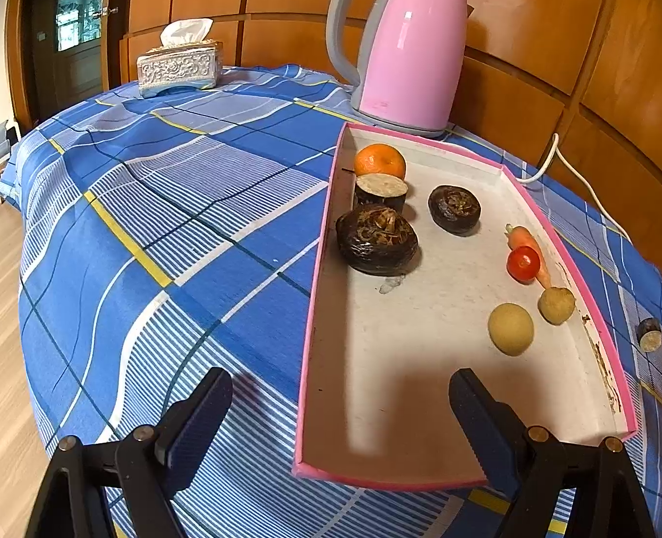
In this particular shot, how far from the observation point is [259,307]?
146 mm

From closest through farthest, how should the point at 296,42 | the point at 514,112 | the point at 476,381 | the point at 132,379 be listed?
the point at 476,381 → the point at 132,379 → the point at 514,112 → the point at 296,42

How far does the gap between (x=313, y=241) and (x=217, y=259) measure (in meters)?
0.060

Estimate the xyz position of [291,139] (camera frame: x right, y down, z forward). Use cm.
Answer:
(-4.4, -14.4, 30.8)

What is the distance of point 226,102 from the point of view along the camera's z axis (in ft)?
1.325

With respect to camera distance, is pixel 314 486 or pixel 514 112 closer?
pixel 314 486

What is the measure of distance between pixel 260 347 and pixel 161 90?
598mm

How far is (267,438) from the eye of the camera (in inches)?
4.24

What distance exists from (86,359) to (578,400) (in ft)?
1.047

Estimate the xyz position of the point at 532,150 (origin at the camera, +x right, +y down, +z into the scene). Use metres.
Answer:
(0.364, -0.223, 0.424)

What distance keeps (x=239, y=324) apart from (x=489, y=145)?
48.5 cm

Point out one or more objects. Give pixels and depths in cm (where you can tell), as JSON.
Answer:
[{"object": "silver tissue box", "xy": [179, 68], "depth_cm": 43.3}, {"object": "pink kettle", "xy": [406, 44], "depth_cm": 28.4}, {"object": "pink-rimmed white tray", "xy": [329, 219]}, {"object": "cherry tomato", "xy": [523, 263], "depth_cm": 18.0}]

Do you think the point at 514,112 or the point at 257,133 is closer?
the point at 257,133

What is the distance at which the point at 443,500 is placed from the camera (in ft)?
0.302

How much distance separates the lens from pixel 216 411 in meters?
0.092

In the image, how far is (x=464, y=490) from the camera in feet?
0.309

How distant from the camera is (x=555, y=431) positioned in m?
0.112

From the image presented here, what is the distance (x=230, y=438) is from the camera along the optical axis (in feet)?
0.349
